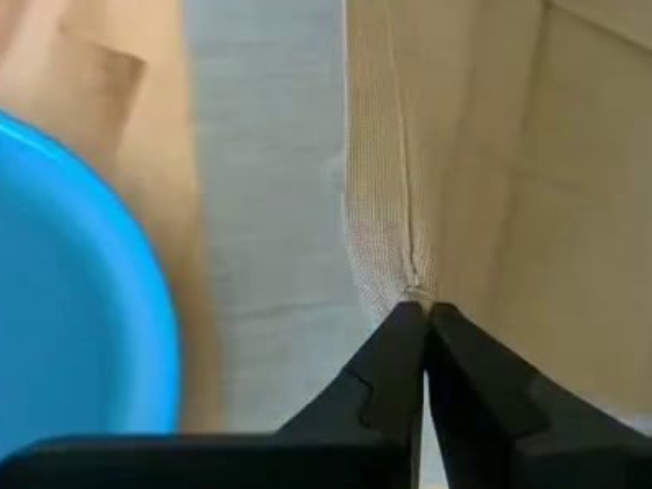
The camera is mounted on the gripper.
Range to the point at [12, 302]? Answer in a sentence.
The depth at the point at [12, 302] is 26.5 cm.
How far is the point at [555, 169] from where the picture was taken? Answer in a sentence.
Relative to the camera, the point at [555, 169] sits at a depth of 31.5 cm.
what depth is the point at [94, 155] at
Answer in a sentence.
Measured from the camera, the point at [94, 155] is 28.0 cm away.
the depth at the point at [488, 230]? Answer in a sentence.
From where the picture was taken, the point at [488, 230] is about 30.5 cm away.
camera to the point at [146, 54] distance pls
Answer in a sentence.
The point at [146, 54] lies at roughly 28.8 cm from the camera.
